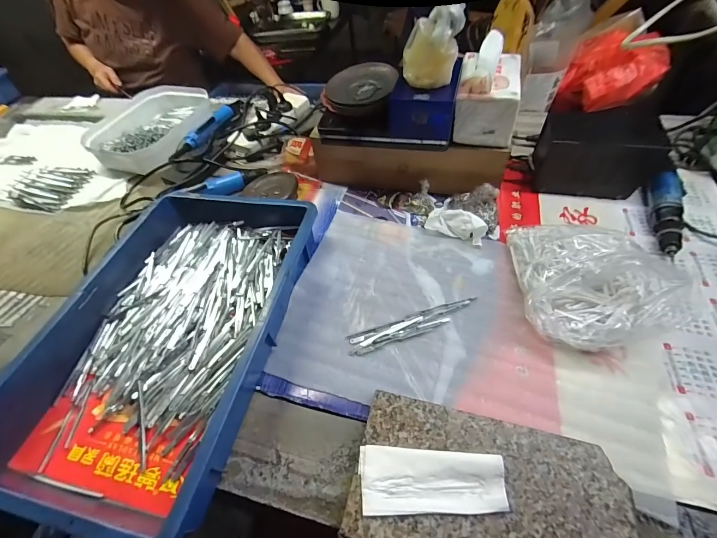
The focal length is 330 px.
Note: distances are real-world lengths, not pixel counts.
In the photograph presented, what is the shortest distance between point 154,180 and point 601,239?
82.3 cm

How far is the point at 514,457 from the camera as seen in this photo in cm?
31.6

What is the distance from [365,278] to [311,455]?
0.824 feet

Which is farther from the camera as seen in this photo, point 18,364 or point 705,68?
point 705,68

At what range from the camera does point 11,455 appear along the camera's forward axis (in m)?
0.380

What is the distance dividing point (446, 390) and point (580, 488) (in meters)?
0.146

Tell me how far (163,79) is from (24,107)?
42.2 centimetres

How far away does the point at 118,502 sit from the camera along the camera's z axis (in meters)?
0.347

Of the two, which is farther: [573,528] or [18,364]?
[18,364]

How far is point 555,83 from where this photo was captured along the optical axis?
2.346 feet

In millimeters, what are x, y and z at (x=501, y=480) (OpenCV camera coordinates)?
(132, 195, 299)

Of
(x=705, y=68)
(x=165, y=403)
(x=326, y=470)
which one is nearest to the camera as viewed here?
(x=326, y=470)

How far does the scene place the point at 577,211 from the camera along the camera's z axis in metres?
0.560

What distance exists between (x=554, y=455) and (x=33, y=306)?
0.773 meters

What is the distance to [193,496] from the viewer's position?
0.287m

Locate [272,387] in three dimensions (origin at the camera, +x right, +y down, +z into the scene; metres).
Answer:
(-0.109, 0.149, 0.412)

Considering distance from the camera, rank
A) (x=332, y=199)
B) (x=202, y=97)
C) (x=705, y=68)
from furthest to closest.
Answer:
(x=705, y=68)
(x=202, y=97)
(x=332, y=199)

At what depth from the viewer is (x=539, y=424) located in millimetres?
355

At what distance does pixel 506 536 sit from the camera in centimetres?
28.1

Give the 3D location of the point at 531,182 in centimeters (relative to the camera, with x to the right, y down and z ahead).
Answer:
(30.9, -15.5, 58.3)

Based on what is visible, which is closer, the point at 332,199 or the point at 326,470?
the point at 326,470

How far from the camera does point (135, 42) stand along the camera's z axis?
40.12 inches

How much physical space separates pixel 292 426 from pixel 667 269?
1.521 feet
